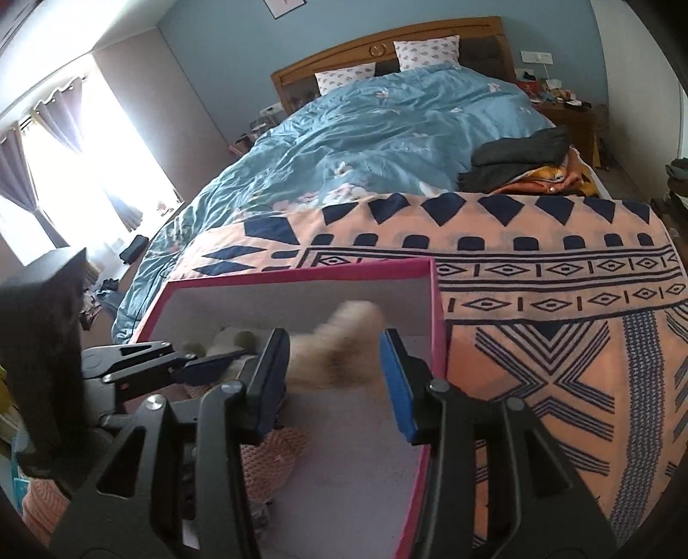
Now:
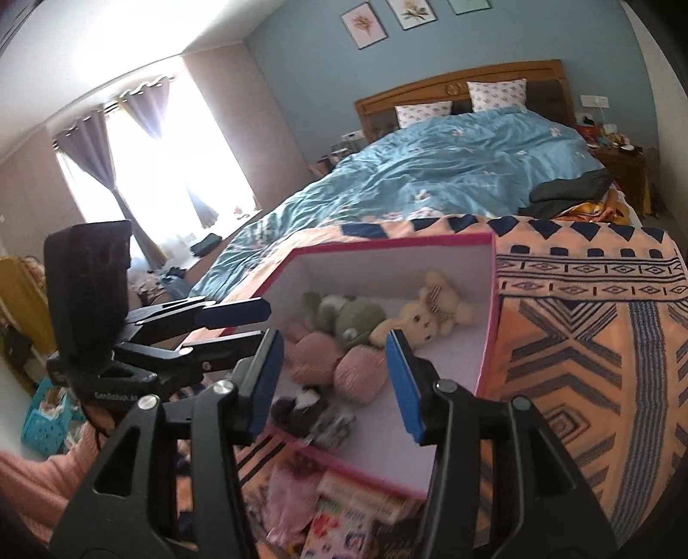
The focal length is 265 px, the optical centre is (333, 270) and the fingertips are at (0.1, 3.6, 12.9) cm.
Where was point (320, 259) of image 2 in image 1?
[205, 292]
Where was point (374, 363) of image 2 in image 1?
[277, 449]
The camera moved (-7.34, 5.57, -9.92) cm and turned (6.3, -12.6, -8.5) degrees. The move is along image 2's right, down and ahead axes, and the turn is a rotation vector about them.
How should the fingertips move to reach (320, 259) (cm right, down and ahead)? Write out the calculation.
In image 1: (205, 292)
Lens distortion: too large to triangulate
Depth ≈ 39.1 cm
Right of the camera = (x − centre x) × depth / focal length = (320 − 333) × 39.1 / 265 = -1.9 cm
Down from the camera = (y − centre y) × depth / focal length = (259 − 270) × 39.1 / 265 = -1.6 cm
Offset = (right, down, depth) − fingertips = (-1.9, -1.6, 39.1) − (0.1, 3.6, 12.9) = (-2.0, -5.2, 26.2) cm
Would closing now pinch that exact spot? no
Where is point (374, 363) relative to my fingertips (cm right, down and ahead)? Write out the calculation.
In image 1: (277, 449)
Lens distortion: too large to triangulate
Depth ≈ 24.1 cm
Right of the camera ≈ 4.0 cm
Down from the camera ≈ 9.0 cm
Offset = (right, down, depth) − fingertips = (4.0, 9.0, 24.1) − (0.1, 3.6, 12.9) = (3.9, 5.4, 11.2) cm
Would closing now pinch that exact spot? no
